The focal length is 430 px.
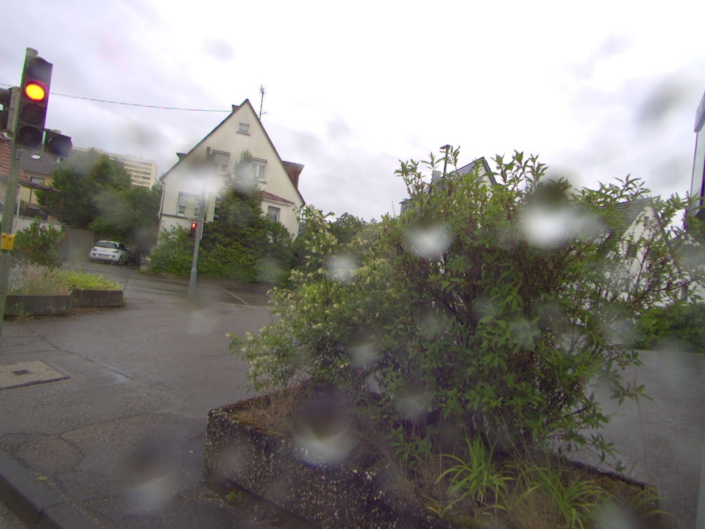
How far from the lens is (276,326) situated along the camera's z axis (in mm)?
9004

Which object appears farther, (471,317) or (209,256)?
(209,256)

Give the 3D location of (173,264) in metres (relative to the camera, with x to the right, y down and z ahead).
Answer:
(-9.63, 0.02, 24.17)

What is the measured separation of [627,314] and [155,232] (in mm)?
32148

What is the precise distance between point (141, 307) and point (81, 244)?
35.1 m

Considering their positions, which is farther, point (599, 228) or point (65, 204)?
point (65, 204)

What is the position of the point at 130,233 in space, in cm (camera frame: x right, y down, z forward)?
(-1501, -200, 3064)

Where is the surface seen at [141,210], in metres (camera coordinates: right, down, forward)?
(-16.18, -4.01, 34.71)

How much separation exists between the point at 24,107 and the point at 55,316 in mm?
3282

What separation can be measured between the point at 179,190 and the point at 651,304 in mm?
28103

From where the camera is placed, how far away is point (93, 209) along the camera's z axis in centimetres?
3797

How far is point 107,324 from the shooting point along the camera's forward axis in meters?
7.38

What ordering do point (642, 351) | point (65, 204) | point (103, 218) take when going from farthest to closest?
1. point (65, 204)
2. point (103, 218)
3. point (642, 351)

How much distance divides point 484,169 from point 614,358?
3.94 ft

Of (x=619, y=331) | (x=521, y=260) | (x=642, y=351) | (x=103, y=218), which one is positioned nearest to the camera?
(x=521, y=260)

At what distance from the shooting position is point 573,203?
234 centimetres

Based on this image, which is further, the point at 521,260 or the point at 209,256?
the point at 209,256

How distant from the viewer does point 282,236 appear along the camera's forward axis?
25.7 metres

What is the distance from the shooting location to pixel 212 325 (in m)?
8.31

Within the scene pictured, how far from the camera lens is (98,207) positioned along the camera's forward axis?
3772 centimetres

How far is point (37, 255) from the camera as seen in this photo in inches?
324

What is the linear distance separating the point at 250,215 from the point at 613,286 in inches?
954

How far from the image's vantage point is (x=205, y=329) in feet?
25.7
